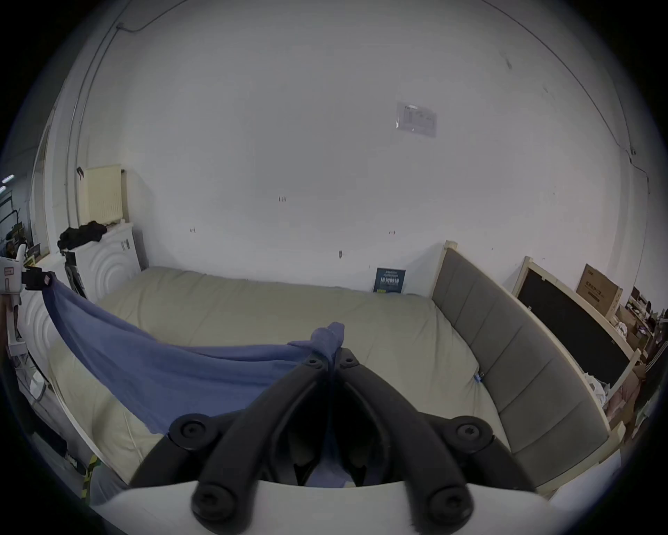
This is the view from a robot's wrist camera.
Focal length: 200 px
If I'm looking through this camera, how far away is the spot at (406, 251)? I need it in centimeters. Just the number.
109.0
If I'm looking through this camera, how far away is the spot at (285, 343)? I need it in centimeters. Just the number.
69.6
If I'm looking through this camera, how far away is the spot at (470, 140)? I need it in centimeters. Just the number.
79.3
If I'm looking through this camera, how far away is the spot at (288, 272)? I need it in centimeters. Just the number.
116.8
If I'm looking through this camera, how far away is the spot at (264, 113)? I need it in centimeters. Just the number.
80.2
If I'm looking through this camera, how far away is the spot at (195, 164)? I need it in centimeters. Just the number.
90.6
